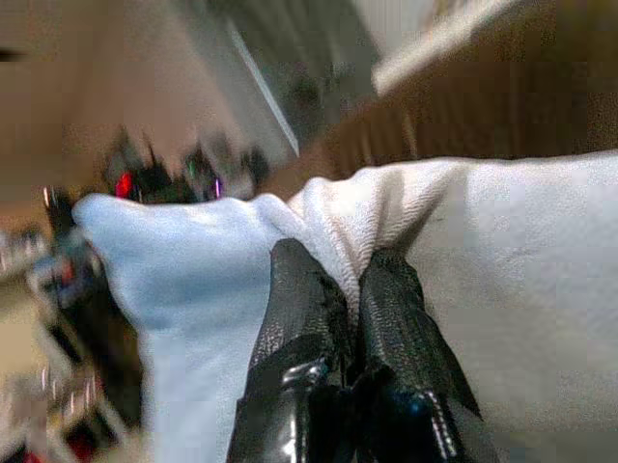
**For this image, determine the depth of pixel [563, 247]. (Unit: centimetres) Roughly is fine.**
Approximately 9cm.

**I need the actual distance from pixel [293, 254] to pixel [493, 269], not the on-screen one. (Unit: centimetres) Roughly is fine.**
Approximately 5cm.

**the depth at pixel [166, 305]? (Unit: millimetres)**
Approximately 116mm.

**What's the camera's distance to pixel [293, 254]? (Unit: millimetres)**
Approximately 83mm.

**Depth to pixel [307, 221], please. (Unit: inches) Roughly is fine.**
Approximately 4in.

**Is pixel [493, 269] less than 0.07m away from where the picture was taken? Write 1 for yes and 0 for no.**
0

